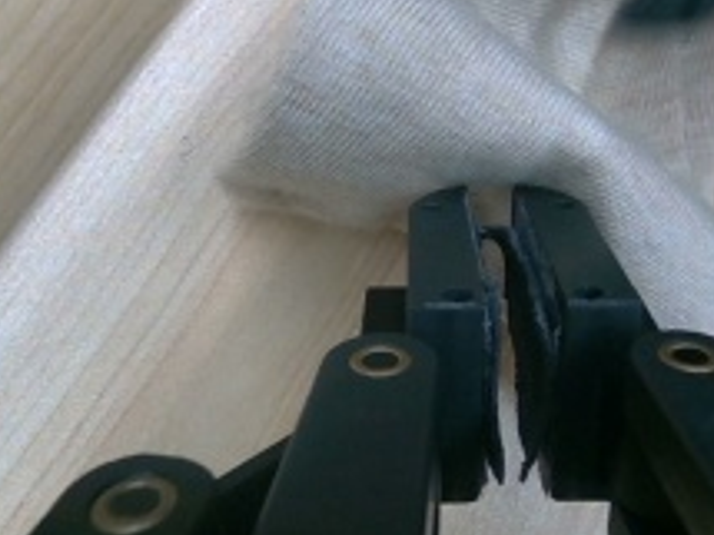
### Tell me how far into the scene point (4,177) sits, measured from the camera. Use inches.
5.1 in.

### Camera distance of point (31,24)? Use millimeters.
133 mm.

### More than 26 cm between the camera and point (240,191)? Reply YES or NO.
NO.

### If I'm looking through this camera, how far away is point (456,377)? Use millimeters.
64 mm.

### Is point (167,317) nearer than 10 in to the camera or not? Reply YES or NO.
YES.

